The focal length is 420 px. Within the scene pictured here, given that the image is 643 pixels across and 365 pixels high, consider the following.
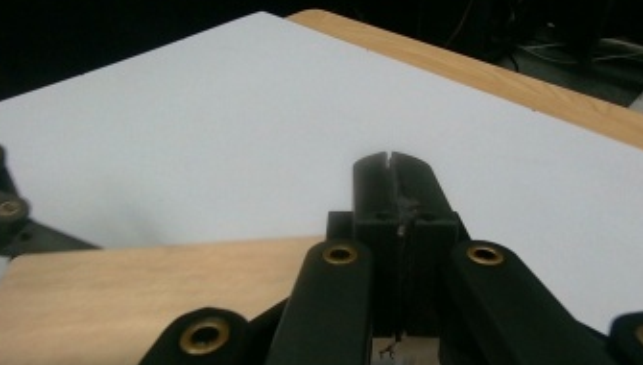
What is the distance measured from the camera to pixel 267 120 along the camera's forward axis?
381 mm

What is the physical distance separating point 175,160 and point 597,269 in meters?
0.309

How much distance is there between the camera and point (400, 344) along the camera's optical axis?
3.21 inches

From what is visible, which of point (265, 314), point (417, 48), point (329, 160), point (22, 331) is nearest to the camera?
point (265, 314)

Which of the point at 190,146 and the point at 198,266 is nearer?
the point at 198,266

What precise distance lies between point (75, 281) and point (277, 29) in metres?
0.486

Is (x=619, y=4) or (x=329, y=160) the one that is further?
(x=619, y=4)

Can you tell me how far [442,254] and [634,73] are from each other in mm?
1946

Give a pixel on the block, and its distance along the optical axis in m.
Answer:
(135, 294), 0.105 m

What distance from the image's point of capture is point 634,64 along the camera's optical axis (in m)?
1.598

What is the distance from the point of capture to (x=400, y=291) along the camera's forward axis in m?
0.079

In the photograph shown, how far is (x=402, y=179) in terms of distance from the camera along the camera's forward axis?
3.68 inches

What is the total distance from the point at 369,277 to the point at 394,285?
16 mm

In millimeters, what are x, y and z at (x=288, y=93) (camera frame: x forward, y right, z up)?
(415, -32, 89)

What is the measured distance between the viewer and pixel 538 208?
0.907 feet

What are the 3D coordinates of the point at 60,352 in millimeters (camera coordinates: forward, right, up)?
(97, -58, -38)

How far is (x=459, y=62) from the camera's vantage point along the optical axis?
0.485 meters

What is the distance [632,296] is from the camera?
0.223m
